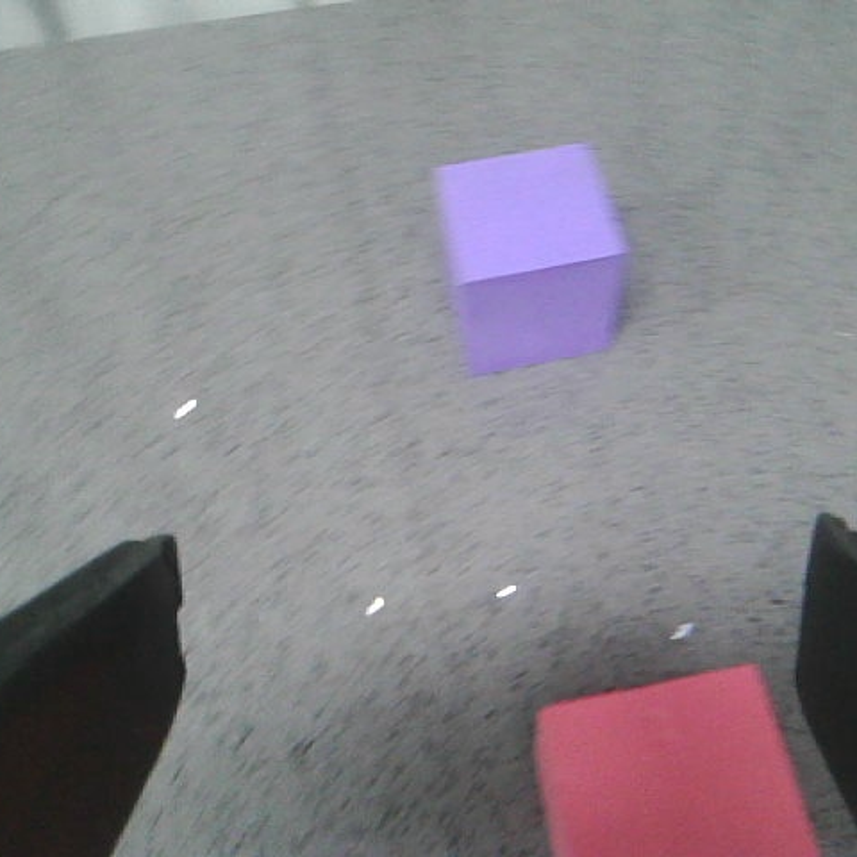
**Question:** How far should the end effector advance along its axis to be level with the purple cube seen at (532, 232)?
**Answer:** 22.3 cm

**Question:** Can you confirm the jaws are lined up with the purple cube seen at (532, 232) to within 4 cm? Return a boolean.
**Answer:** true

